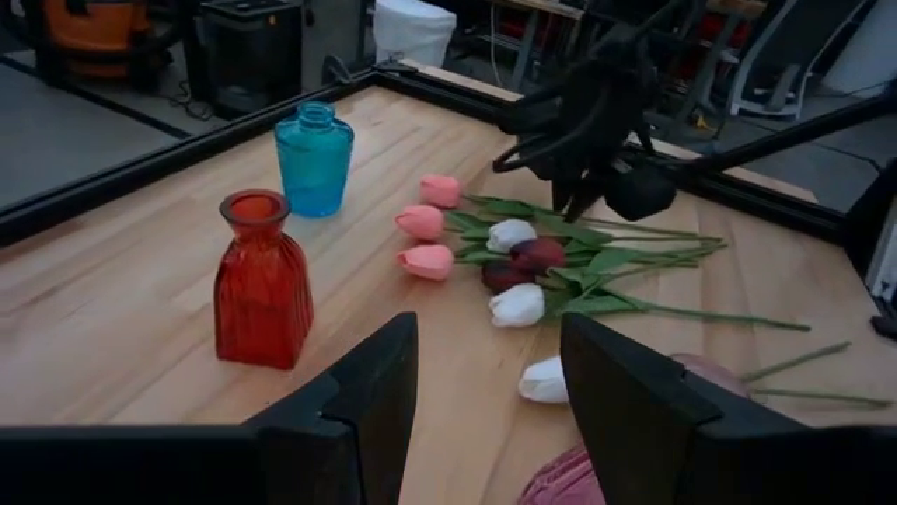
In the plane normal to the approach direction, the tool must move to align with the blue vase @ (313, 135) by 13.3 centimeters to the left and 2.0 centimeters up.
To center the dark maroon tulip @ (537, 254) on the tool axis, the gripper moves 6.1 centimeters to the right and 7.3 centimeters down.
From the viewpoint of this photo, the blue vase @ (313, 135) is 39.8 centimeters away.
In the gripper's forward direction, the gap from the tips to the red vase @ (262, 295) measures 15.2 centimeters.
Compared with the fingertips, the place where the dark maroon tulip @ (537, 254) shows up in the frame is higher.
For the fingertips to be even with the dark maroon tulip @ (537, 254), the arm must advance 26.1 centimeters.
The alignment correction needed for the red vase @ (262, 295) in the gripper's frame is 12.5 centimeters to the left and 6.0 centimeters down.
